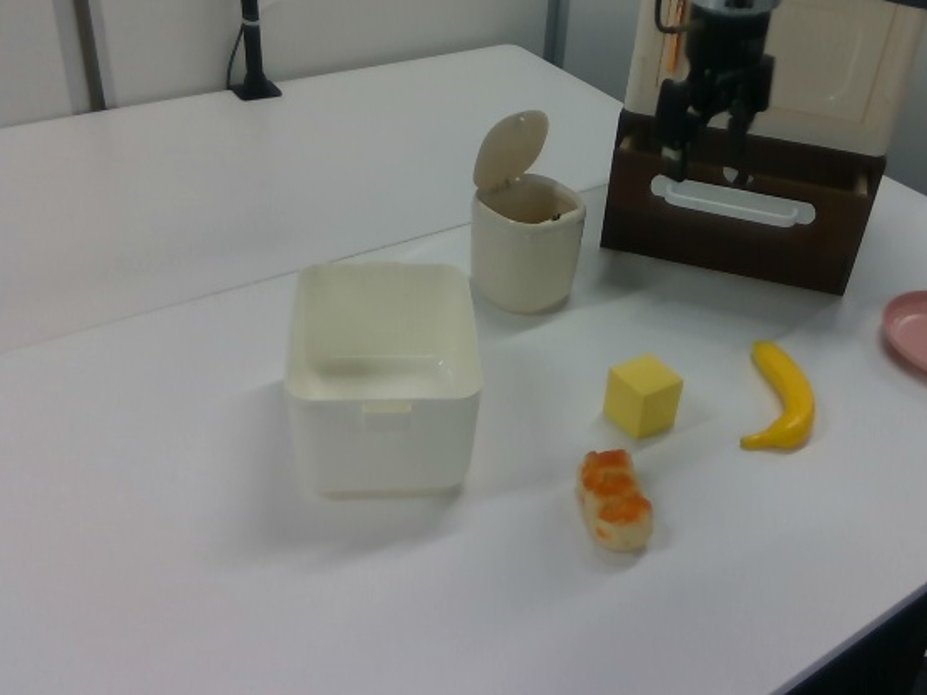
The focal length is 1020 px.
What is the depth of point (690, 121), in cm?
97.0
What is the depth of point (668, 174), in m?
0.998
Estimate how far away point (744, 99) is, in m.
0.997
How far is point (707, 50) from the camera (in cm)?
93.4
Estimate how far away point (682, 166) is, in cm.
98.9
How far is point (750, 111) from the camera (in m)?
1.024
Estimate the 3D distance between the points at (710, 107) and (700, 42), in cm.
6.3
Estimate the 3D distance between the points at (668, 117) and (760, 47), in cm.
10.5
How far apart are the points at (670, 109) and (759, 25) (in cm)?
10.8
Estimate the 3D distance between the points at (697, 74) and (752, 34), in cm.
6.1
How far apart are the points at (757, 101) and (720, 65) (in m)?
0.111
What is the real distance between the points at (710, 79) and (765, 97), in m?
0.105
